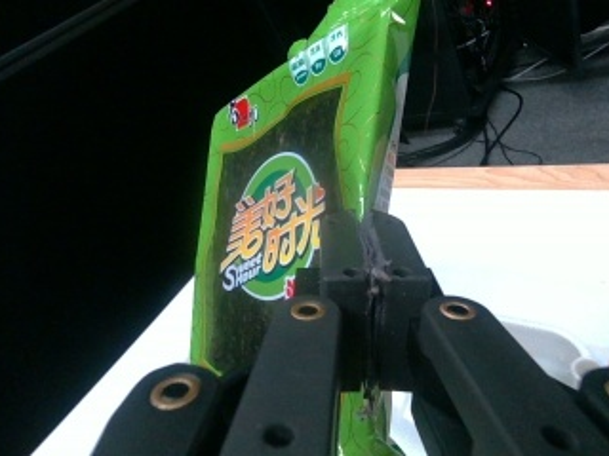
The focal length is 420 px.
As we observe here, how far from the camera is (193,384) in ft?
0.185

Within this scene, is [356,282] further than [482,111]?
No

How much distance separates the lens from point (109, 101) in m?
1.050

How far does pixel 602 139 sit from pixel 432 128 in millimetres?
573

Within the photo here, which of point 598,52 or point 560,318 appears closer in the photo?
point 560,318

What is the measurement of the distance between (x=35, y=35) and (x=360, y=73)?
1.135 m

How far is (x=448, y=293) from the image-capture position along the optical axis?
352 millimetres

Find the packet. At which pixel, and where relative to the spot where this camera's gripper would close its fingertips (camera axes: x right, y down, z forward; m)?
(295, 200), offset (-0.015, -0.015, 0.018)

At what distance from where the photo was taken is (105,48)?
103.8 centimetres

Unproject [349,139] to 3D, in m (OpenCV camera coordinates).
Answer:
(0.012, -0.024, 0.110)

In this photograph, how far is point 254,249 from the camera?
5.87 inches

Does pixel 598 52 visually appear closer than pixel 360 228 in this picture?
No

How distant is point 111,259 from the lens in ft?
3.527

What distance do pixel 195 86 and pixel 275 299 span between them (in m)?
1.201

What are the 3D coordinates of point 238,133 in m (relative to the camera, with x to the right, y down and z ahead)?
(-0.027, -0.039, 0.172)

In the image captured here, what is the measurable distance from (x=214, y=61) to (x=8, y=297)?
0.820 meters

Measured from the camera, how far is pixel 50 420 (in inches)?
39.47

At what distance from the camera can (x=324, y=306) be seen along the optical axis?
0.072m
